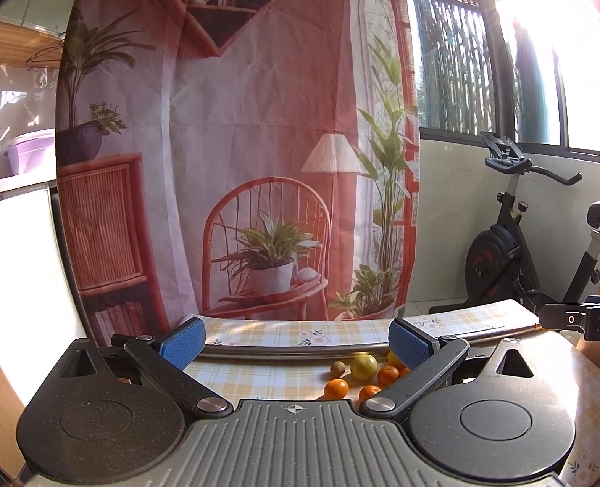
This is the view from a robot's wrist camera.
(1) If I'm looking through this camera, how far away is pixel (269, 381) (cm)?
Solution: 45.2 cm
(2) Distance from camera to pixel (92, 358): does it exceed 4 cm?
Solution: yes
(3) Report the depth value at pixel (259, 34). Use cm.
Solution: 61.4 cm
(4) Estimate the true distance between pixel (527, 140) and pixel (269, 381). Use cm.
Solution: 197.4 cm
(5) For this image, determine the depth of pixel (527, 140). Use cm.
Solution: 131.3 cm
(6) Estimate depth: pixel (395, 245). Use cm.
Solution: 111.3 cm
